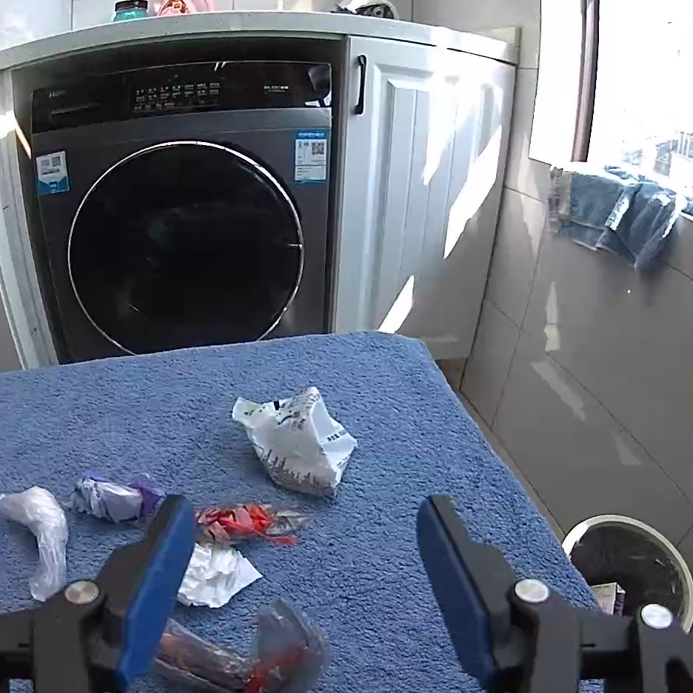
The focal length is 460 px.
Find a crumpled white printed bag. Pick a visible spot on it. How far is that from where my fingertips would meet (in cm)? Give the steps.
Where the fingertips would meet: at (306, 501), depth ≈ 13.1 cm
Crumpled white printed bag: at (300, 440), depth ≈ 33.2 cm
Forward = object depth - fingertip depth = 33.2 - 13.1 = 20.1 cm
Right of the fingertips ≈ -0.4 cm
Down from the fingertips ≈ 0.7 cm
Straight-line distance = √(forward² + right² + down²) = √(20.1² + (-0.4)² + 0.7²) = 20.1 cm
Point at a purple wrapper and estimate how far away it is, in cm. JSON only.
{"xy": [112, 497], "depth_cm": 29.9}
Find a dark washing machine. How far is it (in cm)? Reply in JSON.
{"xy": [179, 233], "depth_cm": 82.3}
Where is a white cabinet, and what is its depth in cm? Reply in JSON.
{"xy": [425, 195], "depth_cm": 92.8}
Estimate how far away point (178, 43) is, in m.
0.655
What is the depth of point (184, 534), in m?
0.103
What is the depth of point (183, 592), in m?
0.245
